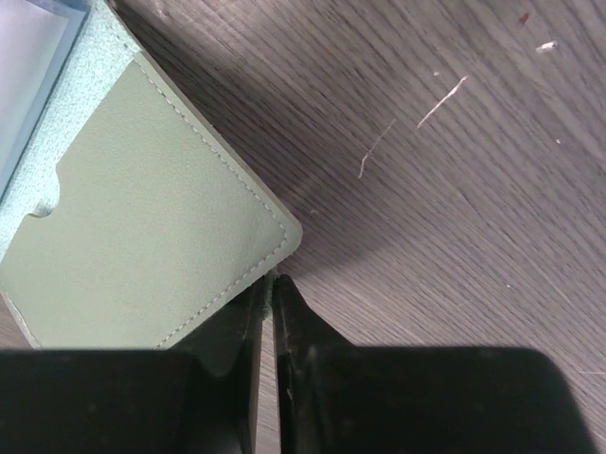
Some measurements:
Relative to the camera, the surface at <530, 188> sits at a depth of twelve centimetres.
Checking the surface at <511, 196> against the surface at <205, 240>, the one with less depth is the surface at <205, 240>.
The depth of the surface at <512, 188> exceeds that of the surface at <215, 432> by seven centimetres.
Between the surface at <215, 432> and the surface at <205, 240>, the distance is five centimetres.
The range from the camera to the surface at <225, 130> is twelve centimetres.
The surface at <61, 19> appears at a camera distance of nine centimetres.
